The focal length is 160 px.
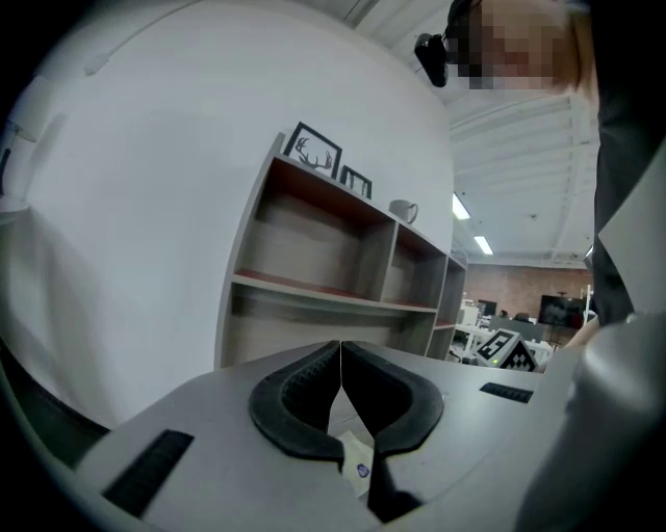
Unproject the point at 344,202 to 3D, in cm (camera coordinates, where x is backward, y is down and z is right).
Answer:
(-34.1, -14.4, 2.0)

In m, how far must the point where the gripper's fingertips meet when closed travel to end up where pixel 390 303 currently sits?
0.295

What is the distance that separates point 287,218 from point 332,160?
215 mm

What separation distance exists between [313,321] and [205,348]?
28.3 cm

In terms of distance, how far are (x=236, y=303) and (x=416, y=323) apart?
603mm

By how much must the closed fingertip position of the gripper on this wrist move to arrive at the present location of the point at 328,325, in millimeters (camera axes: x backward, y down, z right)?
(-325, 121, -30)

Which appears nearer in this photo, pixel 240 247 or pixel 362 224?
pixel 240 247

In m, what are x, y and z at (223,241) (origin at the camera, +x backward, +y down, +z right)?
(-0.300, -0.052, -0.247)

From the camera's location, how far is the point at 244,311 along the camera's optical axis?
12.89 inches

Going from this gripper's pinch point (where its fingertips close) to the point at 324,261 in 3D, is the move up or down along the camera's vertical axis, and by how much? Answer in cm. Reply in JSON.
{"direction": "up", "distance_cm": 6.4}

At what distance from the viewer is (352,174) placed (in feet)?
1.448

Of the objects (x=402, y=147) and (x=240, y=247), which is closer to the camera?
(x=240, y=247)

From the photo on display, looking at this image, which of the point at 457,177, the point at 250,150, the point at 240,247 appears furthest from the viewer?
the point at 457,177

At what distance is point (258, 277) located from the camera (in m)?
0.250

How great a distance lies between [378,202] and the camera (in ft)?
1.654

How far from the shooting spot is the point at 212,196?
280 mm

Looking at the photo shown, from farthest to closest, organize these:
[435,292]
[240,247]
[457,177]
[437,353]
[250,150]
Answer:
[457,177], [437,353], [435,292], [250,150], [240,247]

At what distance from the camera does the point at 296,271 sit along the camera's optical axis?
385mm

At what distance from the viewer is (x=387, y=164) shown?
52.3 cm

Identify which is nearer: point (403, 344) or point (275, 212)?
point (275, 212)

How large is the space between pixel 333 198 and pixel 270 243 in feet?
0.590

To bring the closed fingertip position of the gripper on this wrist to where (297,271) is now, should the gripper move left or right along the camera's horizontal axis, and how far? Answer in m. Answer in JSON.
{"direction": "left", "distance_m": 0.106}

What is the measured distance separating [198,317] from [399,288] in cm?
63.0

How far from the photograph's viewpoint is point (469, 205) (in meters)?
2.203

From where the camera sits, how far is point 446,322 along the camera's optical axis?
24.71 inches

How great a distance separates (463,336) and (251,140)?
4.230m

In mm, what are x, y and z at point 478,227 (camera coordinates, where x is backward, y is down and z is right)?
(-2677, -833, 3077)
